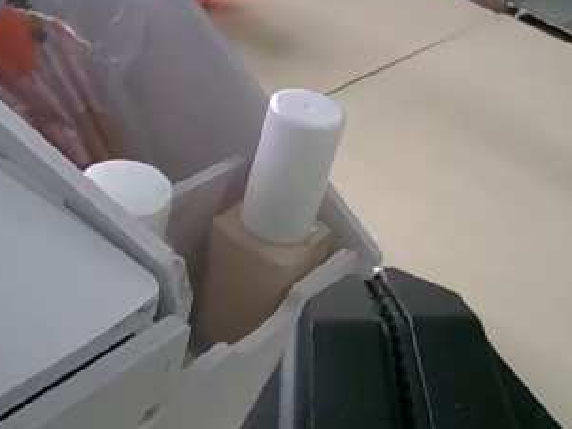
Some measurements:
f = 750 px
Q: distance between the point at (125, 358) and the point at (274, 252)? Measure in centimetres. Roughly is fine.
~10 cm.

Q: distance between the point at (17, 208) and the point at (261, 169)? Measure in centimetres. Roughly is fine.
~9 cm.

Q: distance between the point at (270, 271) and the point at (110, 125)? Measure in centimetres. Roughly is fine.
~10 cm.

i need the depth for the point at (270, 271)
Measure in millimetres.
~238 mm.

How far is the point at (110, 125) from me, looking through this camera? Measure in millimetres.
~291 mm.

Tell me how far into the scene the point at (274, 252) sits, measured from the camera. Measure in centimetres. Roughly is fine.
~24 cm.

